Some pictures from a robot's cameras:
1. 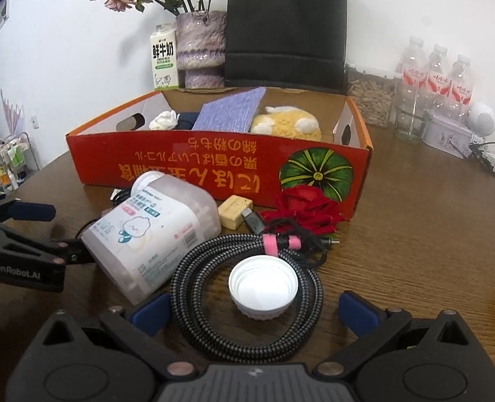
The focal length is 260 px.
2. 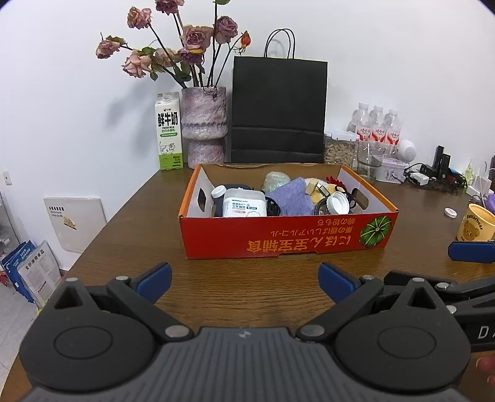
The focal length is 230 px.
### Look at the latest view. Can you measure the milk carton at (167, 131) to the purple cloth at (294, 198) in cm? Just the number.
43.2

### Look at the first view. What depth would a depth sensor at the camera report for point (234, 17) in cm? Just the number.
45.0

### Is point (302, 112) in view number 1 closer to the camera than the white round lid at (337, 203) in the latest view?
Yes

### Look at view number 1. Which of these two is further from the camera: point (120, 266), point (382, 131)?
point (382, 131)

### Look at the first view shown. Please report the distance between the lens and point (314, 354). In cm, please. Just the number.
12.1

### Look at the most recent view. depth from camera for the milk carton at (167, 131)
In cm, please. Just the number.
62.3

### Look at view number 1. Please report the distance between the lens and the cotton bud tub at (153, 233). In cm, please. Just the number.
14.4

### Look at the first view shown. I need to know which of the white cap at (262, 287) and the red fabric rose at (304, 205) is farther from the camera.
red fabric rose

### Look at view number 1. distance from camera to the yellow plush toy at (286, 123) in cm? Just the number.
28.2

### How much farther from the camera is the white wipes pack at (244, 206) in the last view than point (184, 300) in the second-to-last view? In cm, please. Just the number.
21.1

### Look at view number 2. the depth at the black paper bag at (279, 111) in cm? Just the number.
57.7

